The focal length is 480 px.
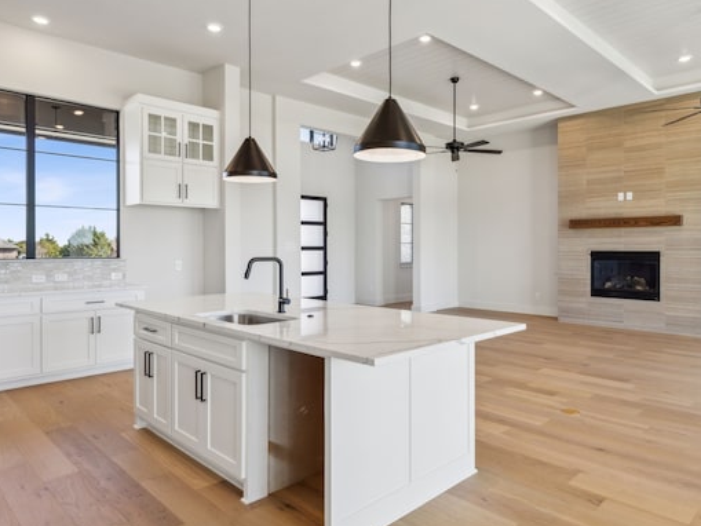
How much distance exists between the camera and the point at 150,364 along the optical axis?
313 centimetres

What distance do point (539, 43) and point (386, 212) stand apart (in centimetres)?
561

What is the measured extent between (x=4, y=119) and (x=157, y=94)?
4.58 ft

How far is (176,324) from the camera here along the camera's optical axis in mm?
2811

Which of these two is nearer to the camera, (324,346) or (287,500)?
(324,346)

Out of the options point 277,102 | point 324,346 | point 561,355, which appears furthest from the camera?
point 277,102

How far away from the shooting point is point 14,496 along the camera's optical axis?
8.12ft

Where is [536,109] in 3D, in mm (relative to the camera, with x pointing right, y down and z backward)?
(2848, -2348, -7225)

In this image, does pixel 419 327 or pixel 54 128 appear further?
pixel 54 128

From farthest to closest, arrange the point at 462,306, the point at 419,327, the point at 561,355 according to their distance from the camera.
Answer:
the point at 462,306, the point at 561,355, the point at 419,327

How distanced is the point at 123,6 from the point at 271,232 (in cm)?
294

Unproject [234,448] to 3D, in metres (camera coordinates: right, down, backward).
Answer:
(-0.56, 0.91, -2.41)

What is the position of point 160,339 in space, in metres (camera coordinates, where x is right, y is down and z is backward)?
(-1.15, 0.46, -2.98)

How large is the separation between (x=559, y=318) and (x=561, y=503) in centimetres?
561

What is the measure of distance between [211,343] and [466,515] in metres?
1.49

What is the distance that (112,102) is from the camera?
16.3 feet

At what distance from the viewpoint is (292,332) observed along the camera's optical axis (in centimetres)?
223

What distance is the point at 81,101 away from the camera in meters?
4.79

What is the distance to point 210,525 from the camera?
2189 millimetres

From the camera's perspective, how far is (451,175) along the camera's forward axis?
29.6ft

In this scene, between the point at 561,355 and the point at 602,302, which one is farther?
the point at 602,302

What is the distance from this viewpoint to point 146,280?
5.25 m

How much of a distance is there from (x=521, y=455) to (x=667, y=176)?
17.2ft
